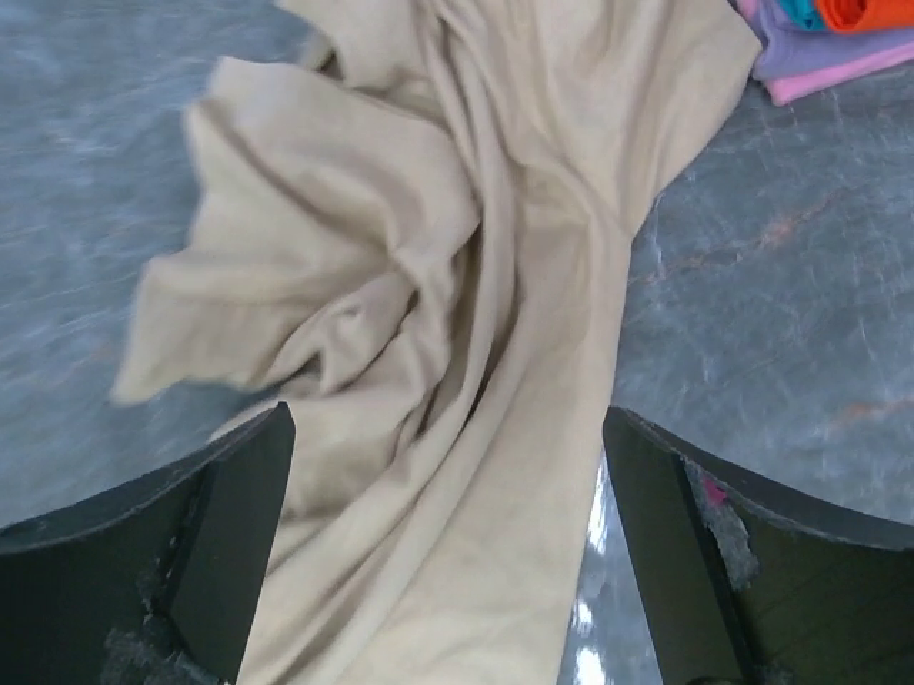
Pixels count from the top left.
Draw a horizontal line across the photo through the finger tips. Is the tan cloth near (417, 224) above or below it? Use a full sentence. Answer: In the photo, the tan cloth near (417, 224) is above the finger tips.
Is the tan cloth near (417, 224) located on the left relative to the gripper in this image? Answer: yes
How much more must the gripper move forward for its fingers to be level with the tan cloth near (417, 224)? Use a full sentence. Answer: The along-axis distance from the fingertips to the tan cloth near (417, 224) works out to 14.3 cm.
